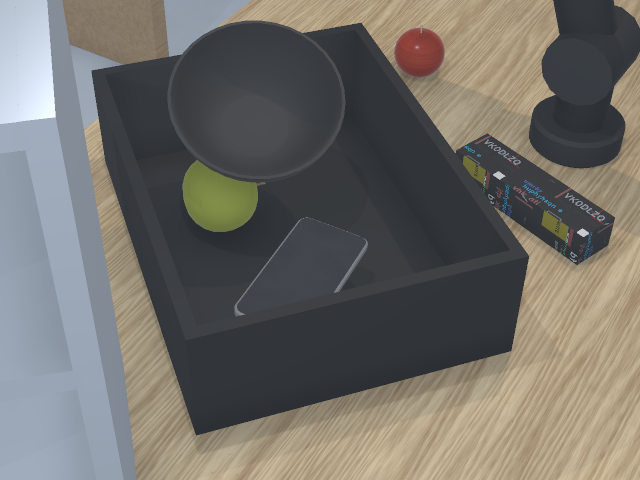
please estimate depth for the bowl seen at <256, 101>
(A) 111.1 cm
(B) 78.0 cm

(A) 111.1 cm

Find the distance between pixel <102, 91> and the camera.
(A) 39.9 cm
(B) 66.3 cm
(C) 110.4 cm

(C) 110.4 cm

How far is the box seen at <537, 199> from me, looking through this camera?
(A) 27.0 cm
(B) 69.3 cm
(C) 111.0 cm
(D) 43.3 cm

(C) 111.0 cm

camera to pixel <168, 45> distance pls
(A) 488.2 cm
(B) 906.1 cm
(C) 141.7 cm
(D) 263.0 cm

(D) 263.0 cm

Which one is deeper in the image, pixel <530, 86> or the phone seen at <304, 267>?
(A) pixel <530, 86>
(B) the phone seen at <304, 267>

(A) pixel <530, 86>

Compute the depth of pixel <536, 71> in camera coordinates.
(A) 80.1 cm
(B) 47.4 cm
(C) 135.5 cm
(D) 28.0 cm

(C) 135.5 cm

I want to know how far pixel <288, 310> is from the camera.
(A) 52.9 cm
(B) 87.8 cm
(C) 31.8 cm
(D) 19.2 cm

(B) 87.8 cm

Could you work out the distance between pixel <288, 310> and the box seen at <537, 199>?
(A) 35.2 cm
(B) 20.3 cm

(A) 35.2 cm

